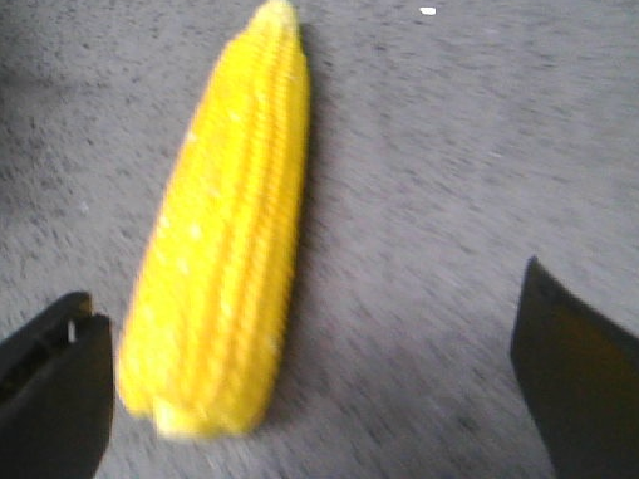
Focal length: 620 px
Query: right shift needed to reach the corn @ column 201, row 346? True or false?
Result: false
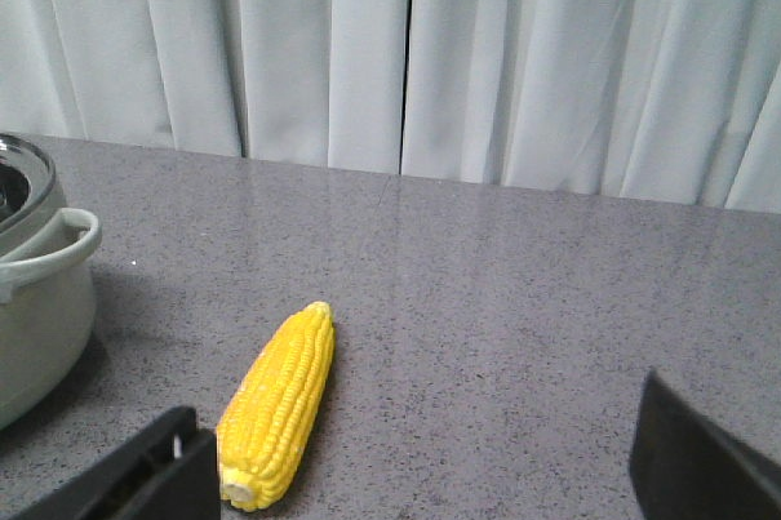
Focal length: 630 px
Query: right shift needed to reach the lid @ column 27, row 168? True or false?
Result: false
